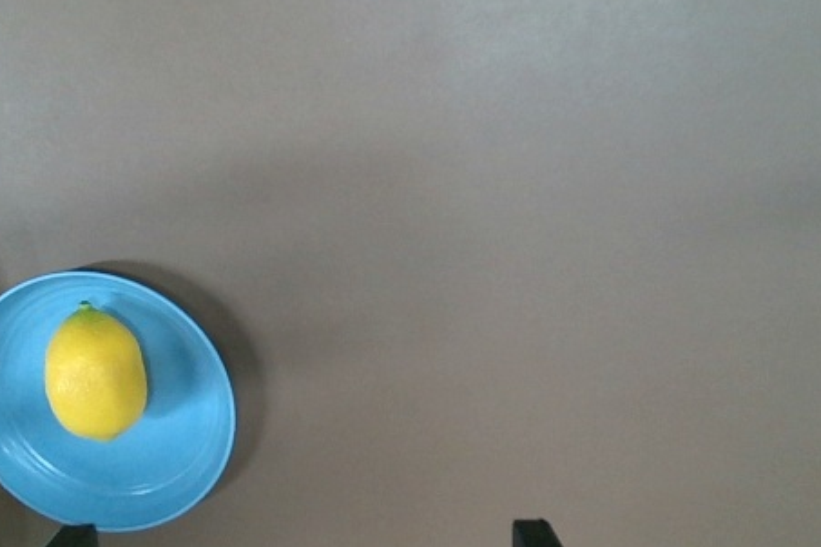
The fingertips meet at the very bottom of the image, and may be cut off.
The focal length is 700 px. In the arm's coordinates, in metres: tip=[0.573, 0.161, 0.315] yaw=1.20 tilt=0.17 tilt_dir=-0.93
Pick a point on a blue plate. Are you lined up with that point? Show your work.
Blue plate: at (138, 480)
Going straight down, the gripper lands at: (374, 245)
Error right in the picture ≈ -0.174 m
Error up in the picture ≈ -0.177 m
Picture right, in the arm's axes = (cos(yaw), sin(yaw)) = (cos(1.20), sin(1.20)) = (0.362, 0.932)
Picture up, in the arm's axes = (-sin(yaw), cos(yaw)) = (-0.932, 0.362)
Move = error right · picture right + error up · picture up = -0.174 · (0.362, 0.932) + (-0.177) · (-0.932, 0.362) = (0.102, -0.226) m
Target = tip + move = (0.573, 0.161) + (0.102, -0.226) = (0.675, -0.065) m
Length of the move = √(0.102² + (-0.226)²) = 0.248 m
Lined up (within 0.02 m)? 0.248 ≥ 0.02, so no
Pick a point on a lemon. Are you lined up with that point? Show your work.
Lemon: at (93, 364)
Going straight down, the gripper lands at: (374, 245)
Error right in the picture ≈ -0.175 m
Error up in the picture ≈ -0.066 m
Picture right, in the arm's axes = (cos(yaw), sin(yaw)) = (cos(1.20), sin(1.20)) = (0.362, 0.932)
Picture up, in the arm's axes = (-sin(yaw), cos(yaw)) = (-0.932, 0.362)
Move = error right · picture right + error up · picture up = -0.175 · (0.362, 0.932) + (-0.066) · (-0.932, 0.362) = (-0.002, -0.187) m
Target = tip + move = (0.573, 0.161) + (-0.002, -0.187) = (0.571, -0.026) m
Length of the move = √((-0.002)² + (-0.187)²) = 0.187 m
Lined up (within 0.02 m)? 0.187 ≥ 0.02, so no
